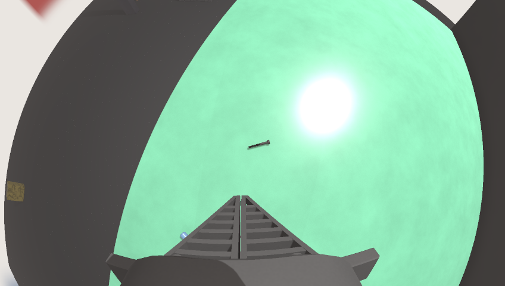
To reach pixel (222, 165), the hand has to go left.
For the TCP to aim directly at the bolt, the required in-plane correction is 0.022 m right and 0.004 m up.
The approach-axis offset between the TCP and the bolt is 0.111 m.
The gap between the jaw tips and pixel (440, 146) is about 0.363 m.
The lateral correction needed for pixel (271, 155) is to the right.
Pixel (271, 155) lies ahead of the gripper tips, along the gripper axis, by 0.107 m.
